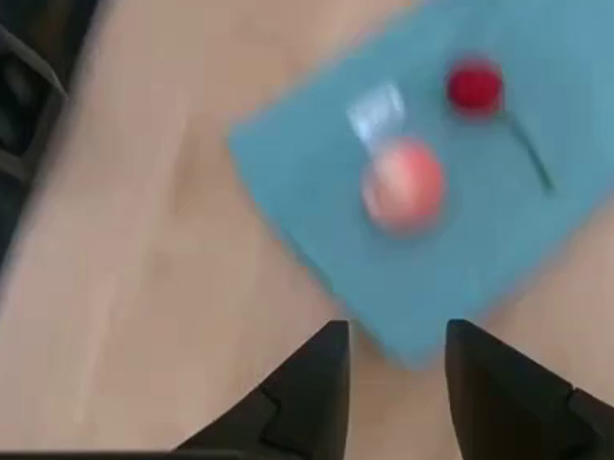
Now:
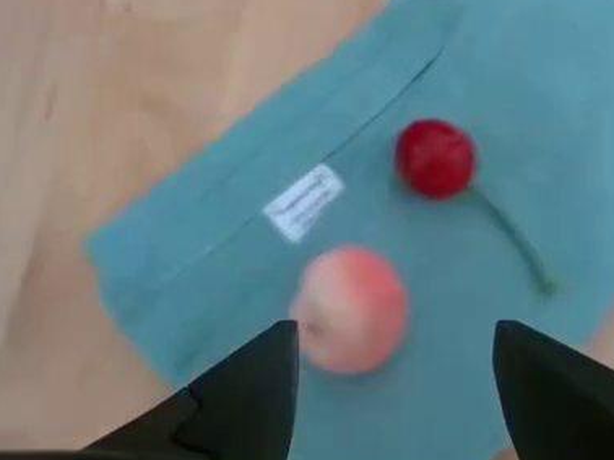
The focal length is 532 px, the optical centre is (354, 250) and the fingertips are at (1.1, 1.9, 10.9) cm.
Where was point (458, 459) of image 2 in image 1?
[474, 294]
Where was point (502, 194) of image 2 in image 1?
[524, 116]
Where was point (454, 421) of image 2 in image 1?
[473, 271]
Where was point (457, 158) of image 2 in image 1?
[490, 87]
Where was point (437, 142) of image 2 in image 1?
[476, 72]
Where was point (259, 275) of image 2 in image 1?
[342, 159]
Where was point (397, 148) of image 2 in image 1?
[446, 76]
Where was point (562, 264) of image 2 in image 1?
[566, 170]
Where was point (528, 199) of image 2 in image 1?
[543, 122]
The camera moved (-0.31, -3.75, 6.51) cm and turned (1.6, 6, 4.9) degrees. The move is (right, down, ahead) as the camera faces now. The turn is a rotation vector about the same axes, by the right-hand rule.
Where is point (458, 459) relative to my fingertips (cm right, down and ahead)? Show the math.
Match in image 1: (474, 294)
Lens distortion: small
Corrected for the turn = (474, 294) rotated by (-1.6, -6, -4.9) degrees = (421, 300)
Parallax in y = 300 − 459 = -159 px
Pixels from centre = 300 − 250 = 50 px
Depth = (focal length × move down − pixels from centre × move ahead) ÷ parallax = (532 × (-3.75) − 50 × 6.51) ÷ (-159) = (-1995 − 325.5) ÷ (-159) = -2320.5 ÷ (-159) = 14.6 cm
Right of the camera = (x − centre x) × depth ÷ focal length = (458 − 354) × 14.6 ÷ 532 = 2.9 cm
Down from the camera = (y − centre y) × depth ÷ focal length = (459 − 250) × 14.6 ÷ 532 = 5.7 cm
From the fingertips = (right, down, depth) − fingertips = (2.9, 5.7, 14.6) − (1.1, 1.9, 10.9) = (1.8, 3.8, 3.7) cm
If I closed now, would that point be between the fingertips? no
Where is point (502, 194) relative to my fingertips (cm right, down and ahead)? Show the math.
Match in image 1: (524, 116)
Lens distortion: small
Corrected for the turn = (524, 116) rotated by (-1.6, -6, -4.9) degrees = (453, 124)
Parallax in y = 124 − 194 = -70 px
Pixels from centre = 124 − 250 = -126 px
Depth = (focal length × move down − pixels from centre × move ahead) ÷ parallax = (532 × (-3.75) − (-126) × 6.51) ÷ (-70) = (-1995 − (-820.26)) ÷ (-70) = -1174.74 ÷ (-70) = 16.8 cm
Right of the camera = (x − centre x) × depth ÷ focal length = (502 − 354) × 16.8 ÷ 532 = 4.7 cm
Down from the camera = (y − centre y) × depth ÷ focal length = (194 − 250) × 16.8 ÷ 532 = -1.8 cm
From the fingertips = (right, down, depth) − fingertips = (4.7, -1.8, 16.8) − (1.1, 1.9, 10.9) = (3.6, -3.7, 5.9) cm
If I closed now, would that point be between the fingertips? no
